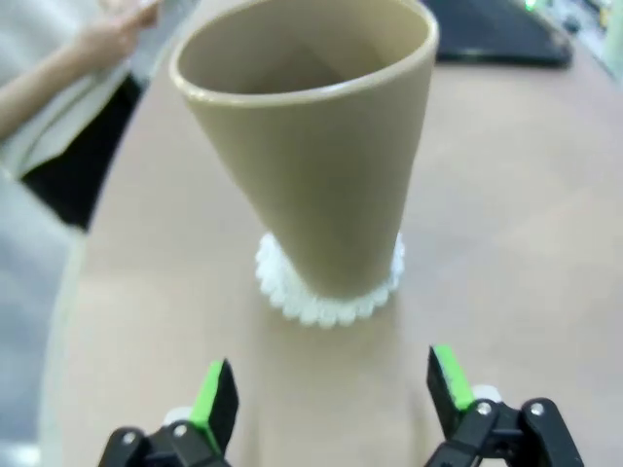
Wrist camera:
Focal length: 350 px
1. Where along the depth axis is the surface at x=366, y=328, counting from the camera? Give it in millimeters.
It's 207 millimeters away.
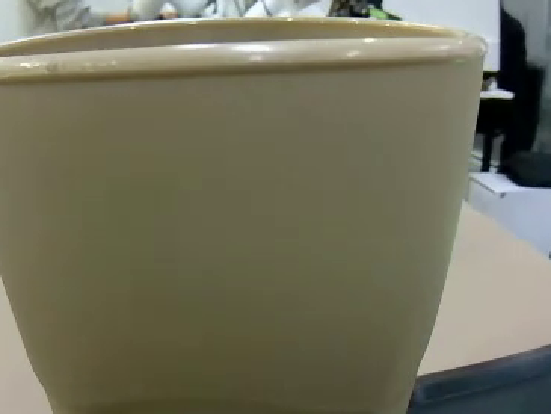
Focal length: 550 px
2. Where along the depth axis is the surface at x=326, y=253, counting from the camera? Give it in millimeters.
It's 64 millimeters away.
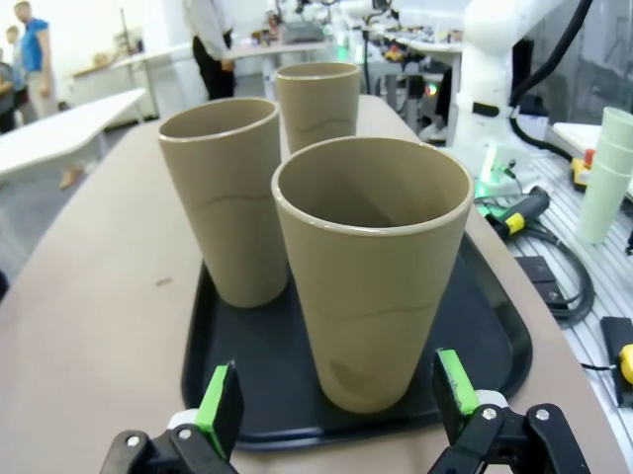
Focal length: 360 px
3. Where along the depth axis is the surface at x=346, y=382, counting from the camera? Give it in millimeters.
It's 193 millimeters away.
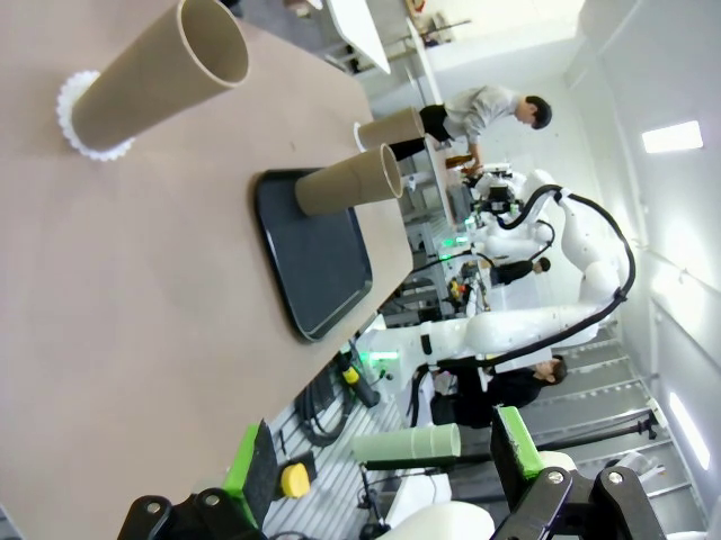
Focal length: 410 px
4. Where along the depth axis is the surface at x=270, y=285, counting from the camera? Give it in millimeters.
It's 547 millimeters away.
